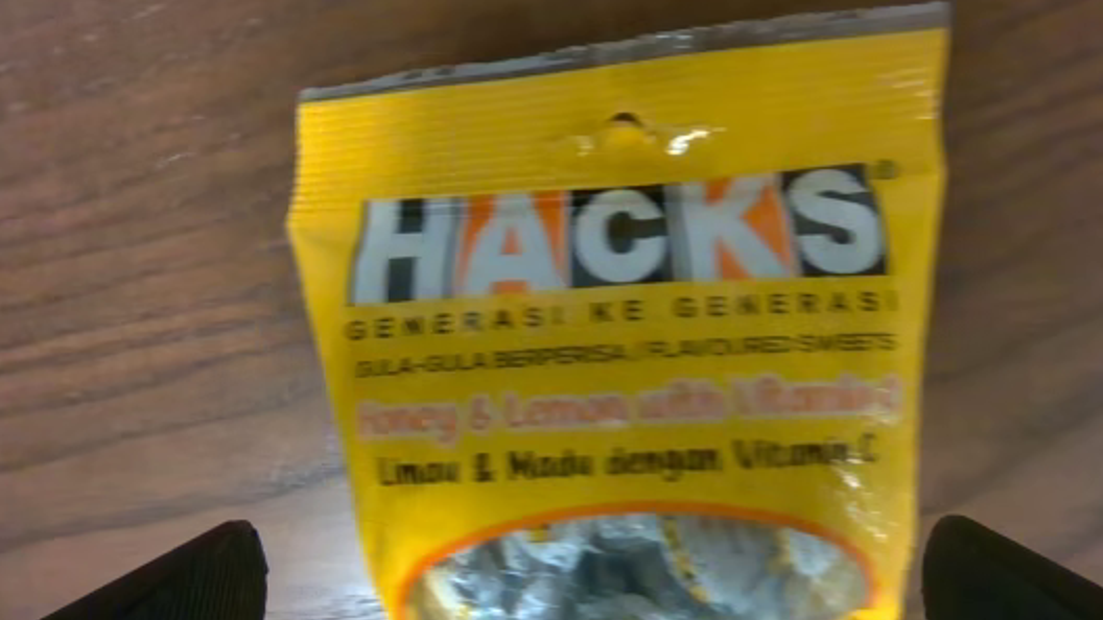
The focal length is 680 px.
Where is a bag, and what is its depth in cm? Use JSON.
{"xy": [615, 224], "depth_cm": 11.1}
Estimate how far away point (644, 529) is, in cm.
10.2
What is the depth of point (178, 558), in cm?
8.1
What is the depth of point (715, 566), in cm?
10.2
